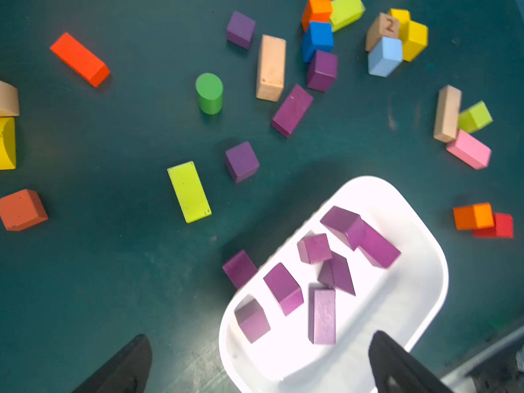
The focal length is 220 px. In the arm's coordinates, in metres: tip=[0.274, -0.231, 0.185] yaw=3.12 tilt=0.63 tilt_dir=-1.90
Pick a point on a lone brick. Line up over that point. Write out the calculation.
Lone brick: pixel (239, 268)
Going straight down, the gripper lands at: (231, 281)
Gap right in the image ~ 0.010 m
Gap up in the image ~ 0.012 m
Image right, in the arm's axes = (cos(yaw), sin(yaw)) = (cos(3.12), sin(3.12)) = (-1.000, 0.022)
Image up, in the arm's axes = (-sin(yaw), cos(yaw)) = (-0.022, -1.000)
Move = gap right * image right + gap up * image up = 0.010 * (-1.000, 0.022) + 0.012 * (-0.022, -1.000) = (-0.010, -0.012) m
Target = tip + move = (0.274, -0.231) + (-0.010, -0.012) = (0.264, -0.243) m
Length of the move = sqrt((-0.010)**2 + (-0.012)**2) = 0.016 m
Lined up before the move (within 0.02 m)? 0.016 < 0.02, so yes
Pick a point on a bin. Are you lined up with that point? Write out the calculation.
Bin: pixel (391, 306)
Going straight down, the gripper lands at: (231, 281)
Gap right in the image ~ 0.200 m
Gap up in the image ~ -0.038 m
Image right, in the arm's axes = (cos(yaw), sin(yaw)) = (cos(3.12), sin(3.12)) = (-1.000, 0.022)
Image up, in the arm's axes = (-sin(yaw), cos(yaw)) = (-0.022, -1.000)
Move = gap right * image right + gap up * image up = 0.200 * (-1.000, 0.022) + (-0.038) * (-0.022, -1.000) = (-0.199, 0.042) m
Target = tip + move = (0.274, -0.231) + (-0.199, 0.042) = (0.075, -0.189) m
Length of the move = sqrt((-0.199)**2 + 0.042**2) = 0.203 m
Lined up (within 0.02 m)? 0.203 >= 0.02, so no
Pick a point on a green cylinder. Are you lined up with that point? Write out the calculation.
Green cylinder: pixel (209, 93)
Going straight down, the gripper lands at: (231, 281)
Gap right in the image ~ -0.026 m
Gap up in the image ~ 0.190 m
Image right, in the arm's axes = (cos(yaw), sin(yaw)) = (cos(3.12), sin(3.12)) = (-1.000, 0.022)
Image up, in the arm's axes = (-sin(yaw), cos(yaw)) = (-0.022, -1.000)
Move = gap right * image right + gap up * image up = -0.026 * (-1.000, 0.022) + 0.190 * (-0.022, -1.000) = (0.022, -0.191) m
Target = tip + move = (0.274, -0.231) + (0.022, -0.191) = (0.296, -0.422) m
Length of the move = sqrt(0.022**2 + (-0.191)**2) = 0.192 m
Lined up (within 0.02 m)? 0.192 >= 0.02, so no
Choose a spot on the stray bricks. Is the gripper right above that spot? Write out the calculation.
Stray bricks: pixel (291, 110)
Going straight down, the gripper lands at: (231, 281)
Gap right in the image ~ 0.076 m
Gap up in the image ~ 0.192 m
Image right, in the arm's axes = (cos(yaw), sin(yaw)) = (cos(3.12), sin(3.12)) = (-1.000, 0.022)
Image up, in the arm's axes = (-sin(yaw), cos(yaw)) = (-0.022, -1.000)
Move = gap right * image right + gap up * image up = 0.076 * (-1.000, 0.022) + 0.192 * (-0.022, -1.000) = (-0.080, -0.190) m
Target = tip + move = (0.274, -0.231) + (-0.080, -0.190) = (0.194, -0.421) m
Length of the move = sqrt((-0.080)**2 + (-0.190)**2) = 0.206 m
Lined up (within 0.02 m)? 0.206 >= 0.02, so no
